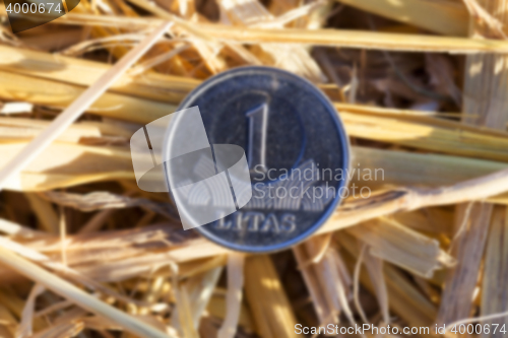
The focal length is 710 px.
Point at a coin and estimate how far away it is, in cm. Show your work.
Pixel: (274, 154)
Edges: (256, 67), (293, 244)
Apparent span = √((293 - 256)² + (244 - 67)²) = 181 px
Actual span ≈ 2.2 cm
Depth = focal length × actual span / apparent span = 710 × 2.2 / 181 = 8.6 cm
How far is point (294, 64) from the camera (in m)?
0.09
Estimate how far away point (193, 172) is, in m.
0.08
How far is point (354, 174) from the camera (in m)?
0.09
